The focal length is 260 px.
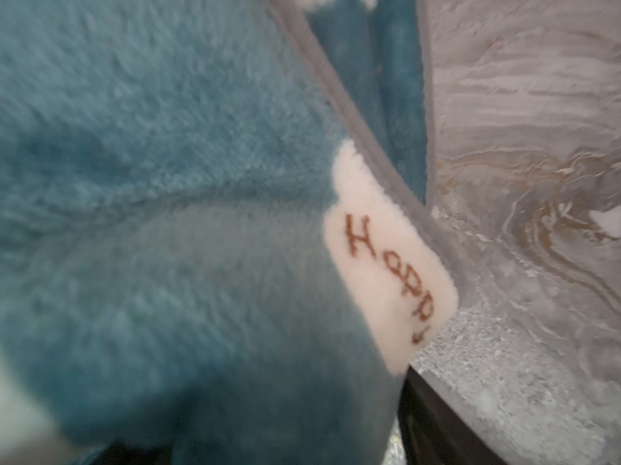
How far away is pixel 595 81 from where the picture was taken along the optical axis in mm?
187

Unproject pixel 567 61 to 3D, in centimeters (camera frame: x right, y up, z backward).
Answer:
(18.0, 11.2, -18.9)

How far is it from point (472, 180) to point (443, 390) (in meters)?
0.128

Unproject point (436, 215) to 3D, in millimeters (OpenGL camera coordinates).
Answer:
(84, 11, -178)

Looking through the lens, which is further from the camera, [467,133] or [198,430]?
[467,133]

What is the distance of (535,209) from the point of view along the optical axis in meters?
0.177

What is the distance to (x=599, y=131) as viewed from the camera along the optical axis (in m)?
0.182

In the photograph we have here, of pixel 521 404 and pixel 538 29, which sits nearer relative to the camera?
pixel 521 404

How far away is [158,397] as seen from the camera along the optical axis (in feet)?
0.201

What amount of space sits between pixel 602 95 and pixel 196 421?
289mm

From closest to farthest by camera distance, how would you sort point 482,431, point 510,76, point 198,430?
point 198,430, point 482,431, point 510,76

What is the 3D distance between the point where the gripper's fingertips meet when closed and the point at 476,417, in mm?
134

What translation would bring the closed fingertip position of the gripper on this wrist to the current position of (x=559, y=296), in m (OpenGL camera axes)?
(0.159, 0.012, -0.075)

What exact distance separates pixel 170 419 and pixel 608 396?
0.236 meters

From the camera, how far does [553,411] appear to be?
0.162 m

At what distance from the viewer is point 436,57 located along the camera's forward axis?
0.627 feet

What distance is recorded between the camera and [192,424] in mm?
64

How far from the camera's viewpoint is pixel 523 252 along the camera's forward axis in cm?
17.4

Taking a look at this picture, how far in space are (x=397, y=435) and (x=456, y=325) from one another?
0.071 metres

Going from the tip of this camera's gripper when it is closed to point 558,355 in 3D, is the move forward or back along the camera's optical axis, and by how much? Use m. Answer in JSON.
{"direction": "forward", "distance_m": 0.070}

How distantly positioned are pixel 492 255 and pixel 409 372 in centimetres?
12.4

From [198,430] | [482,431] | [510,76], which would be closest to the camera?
[198,430]

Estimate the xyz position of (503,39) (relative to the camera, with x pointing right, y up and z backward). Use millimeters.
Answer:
(139, 130, -192)

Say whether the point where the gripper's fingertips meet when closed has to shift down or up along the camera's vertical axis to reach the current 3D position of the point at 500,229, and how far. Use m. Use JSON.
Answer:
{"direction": "up", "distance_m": 0.051}

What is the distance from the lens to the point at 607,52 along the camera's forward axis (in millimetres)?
190

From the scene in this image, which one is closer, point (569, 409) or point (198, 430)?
point (198, 430)

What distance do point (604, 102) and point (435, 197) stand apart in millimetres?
130
